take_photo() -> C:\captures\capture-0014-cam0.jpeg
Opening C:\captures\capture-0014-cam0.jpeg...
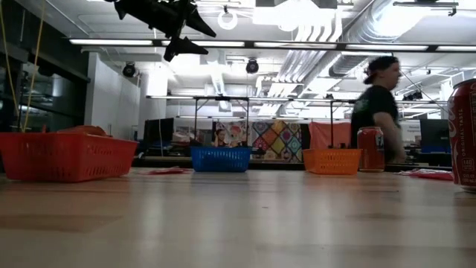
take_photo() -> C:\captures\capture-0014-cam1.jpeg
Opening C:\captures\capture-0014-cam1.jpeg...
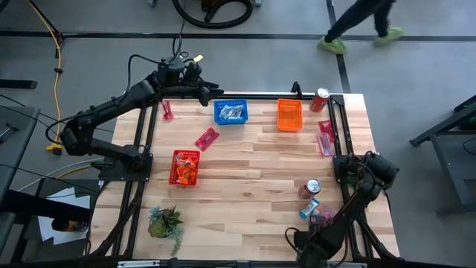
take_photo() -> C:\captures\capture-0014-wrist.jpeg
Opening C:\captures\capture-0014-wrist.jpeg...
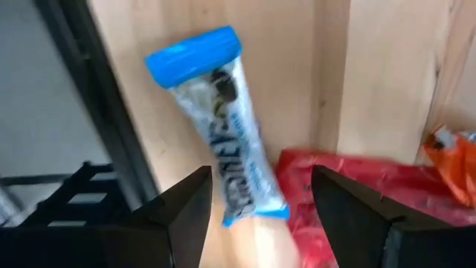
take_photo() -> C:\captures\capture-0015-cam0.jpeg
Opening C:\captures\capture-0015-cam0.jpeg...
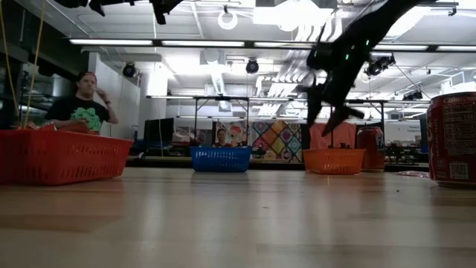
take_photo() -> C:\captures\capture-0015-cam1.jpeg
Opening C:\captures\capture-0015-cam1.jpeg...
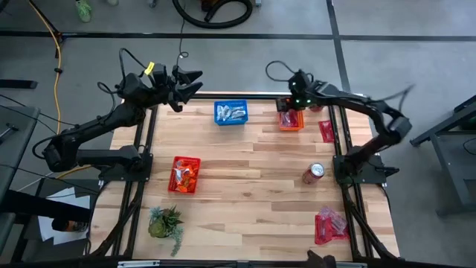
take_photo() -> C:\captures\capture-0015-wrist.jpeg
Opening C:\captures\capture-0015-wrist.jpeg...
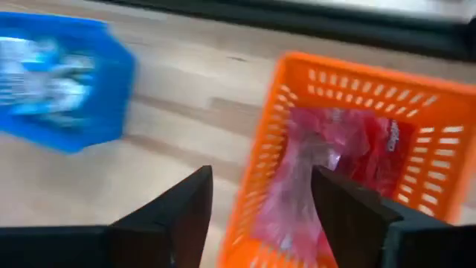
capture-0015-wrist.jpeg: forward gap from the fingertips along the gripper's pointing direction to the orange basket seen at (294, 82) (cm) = 7.9
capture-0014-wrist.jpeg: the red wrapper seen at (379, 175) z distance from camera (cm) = 11.4
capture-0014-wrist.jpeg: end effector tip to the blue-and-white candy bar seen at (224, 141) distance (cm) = 2.6
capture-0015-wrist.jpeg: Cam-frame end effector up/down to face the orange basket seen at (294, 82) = up
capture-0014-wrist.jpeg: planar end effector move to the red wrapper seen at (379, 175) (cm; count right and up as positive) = 5.4, -0.3
